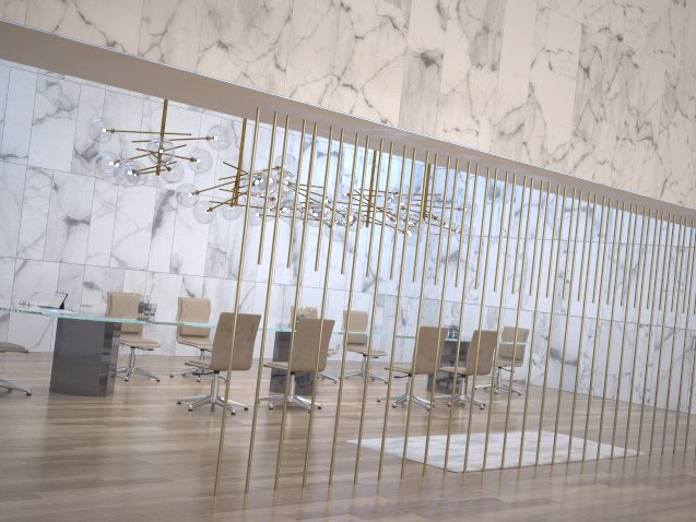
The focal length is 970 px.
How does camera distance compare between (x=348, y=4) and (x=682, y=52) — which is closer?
(x=348, y=4)

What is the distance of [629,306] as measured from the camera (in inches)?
599

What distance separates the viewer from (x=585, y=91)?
26.4 ft

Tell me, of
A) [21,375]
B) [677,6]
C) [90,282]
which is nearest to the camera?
[677,6]

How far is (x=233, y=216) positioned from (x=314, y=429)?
138 inches

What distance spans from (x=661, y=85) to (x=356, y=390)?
231 inches

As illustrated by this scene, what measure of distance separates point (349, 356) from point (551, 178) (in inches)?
373

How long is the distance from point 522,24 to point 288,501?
157 inches

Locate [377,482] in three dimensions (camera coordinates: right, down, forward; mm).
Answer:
(214, 1601, 7004)

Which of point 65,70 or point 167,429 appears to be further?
point 167,429

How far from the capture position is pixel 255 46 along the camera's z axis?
5.75 meters

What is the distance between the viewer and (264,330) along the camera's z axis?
247 inches

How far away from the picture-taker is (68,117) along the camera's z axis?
13.5 m

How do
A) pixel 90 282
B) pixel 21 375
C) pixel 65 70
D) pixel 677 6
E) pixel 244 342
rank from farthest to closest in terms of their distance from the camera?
pixel 90 282 → pixel 21 375 → pixel 244 342 → pixel 677 6 → pixel 65 70

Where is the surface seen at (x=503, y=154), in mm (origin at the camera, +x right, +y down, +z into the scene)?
(1185, -813, 7361)

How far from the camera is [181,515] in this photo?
5519 millimetres

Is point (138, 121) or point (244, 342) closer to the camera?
point (244, 342)

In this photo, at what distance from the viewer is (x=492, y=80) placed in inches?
284

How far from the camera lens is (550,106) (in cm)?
773

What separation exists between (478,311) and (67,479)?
477 inches

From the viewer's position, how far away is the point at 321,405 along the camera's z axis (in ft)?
35.8

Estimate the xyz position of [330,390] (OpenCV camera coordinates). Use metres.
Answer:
(-0.22, 1.67, 12.49)

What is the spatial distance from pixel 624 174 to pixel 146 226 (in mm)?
8032
